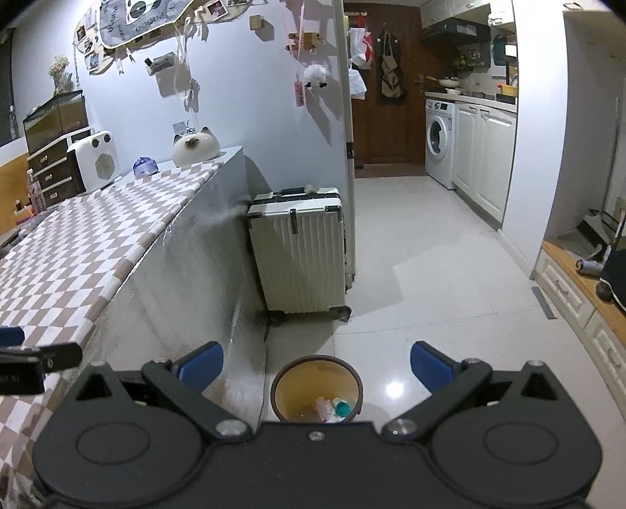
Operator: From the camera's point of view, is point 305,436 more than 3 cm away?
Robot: Yes.
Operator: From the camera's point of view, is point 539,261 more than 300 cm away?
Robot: No.
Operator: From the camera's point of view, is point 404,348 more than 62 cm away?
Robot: Yes.
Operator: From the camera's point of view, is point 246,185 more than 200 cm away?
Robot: No.
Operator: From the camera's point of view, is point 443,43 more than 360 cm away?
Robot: No.
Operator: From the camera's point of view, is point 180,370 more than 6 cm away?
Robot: Yes.
